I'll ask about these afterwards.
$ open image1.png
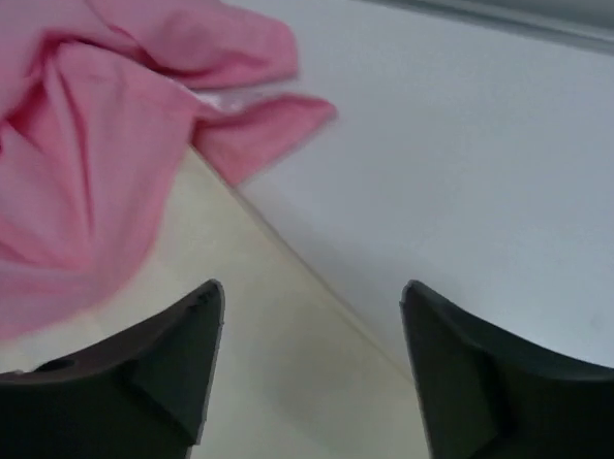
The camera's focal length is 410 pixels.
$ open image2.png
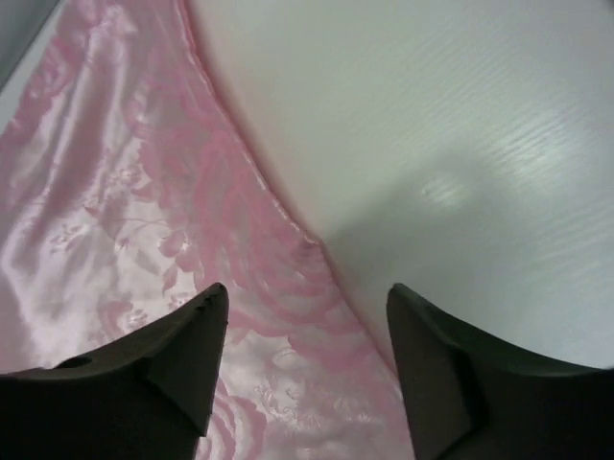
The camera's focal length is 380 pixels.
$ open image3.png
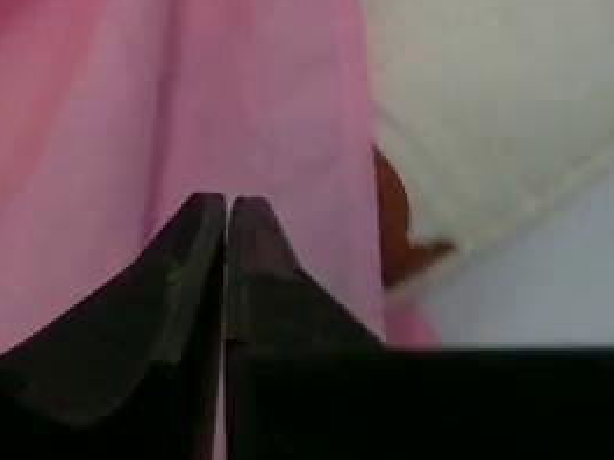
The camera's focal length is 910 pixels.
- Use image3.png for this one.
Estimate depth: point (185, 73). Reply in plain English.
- Its depth is about 0.267 m.
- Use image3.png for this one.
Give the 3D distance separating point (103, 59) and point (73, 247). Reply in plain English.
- It comes to 0.055 m.
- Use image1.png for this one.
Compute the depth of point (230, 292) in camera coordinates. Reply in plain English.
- The depth is 0.320 m.
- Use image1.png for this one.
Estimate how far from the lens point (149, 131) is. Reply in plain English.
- The camera is 0.332 m from point (149, 131).
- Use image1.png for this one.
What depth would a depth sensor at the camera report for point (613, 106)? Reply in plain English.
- It's 0.307 m away.
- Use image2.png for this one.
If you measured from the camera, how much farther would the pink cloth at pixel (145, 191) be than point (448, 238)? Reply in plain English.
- The gap is 0.073 m.
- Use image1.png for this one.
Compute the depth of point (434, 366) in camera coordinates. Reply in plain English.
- Point (434, 366) sits about 0.109 m away.
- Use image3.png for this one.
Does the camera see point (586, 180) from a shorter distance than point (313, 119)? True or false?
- False
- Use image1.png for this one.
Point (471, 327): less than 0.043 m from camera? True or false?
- False
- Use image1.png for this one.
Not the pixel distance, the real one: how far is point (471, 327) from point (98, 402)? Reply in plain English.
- Roughly 0.079 m in a straight line.
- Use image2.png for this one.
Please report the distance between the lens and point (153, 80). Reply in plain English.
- Close to 0.297 m.
